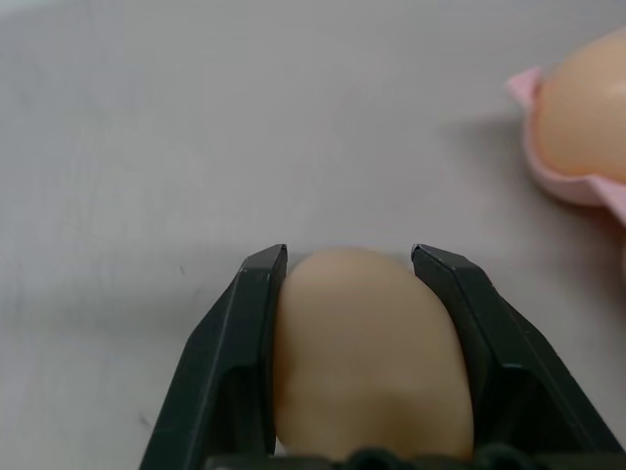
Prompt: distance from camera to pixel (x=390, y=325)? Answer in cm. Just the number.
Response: 7

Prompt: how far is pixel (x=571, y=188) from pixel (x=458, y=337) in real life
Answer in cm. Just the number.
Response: 6

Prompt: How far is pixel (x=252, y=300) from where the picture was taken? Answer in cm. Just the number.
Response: 7

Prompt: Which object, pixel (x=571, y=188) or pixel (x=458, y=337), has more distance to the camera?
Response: pixel (x=571, y=188)

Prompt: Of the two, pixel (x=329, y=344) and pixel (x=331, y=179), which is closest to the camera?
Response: pixel (x=329, y=344)

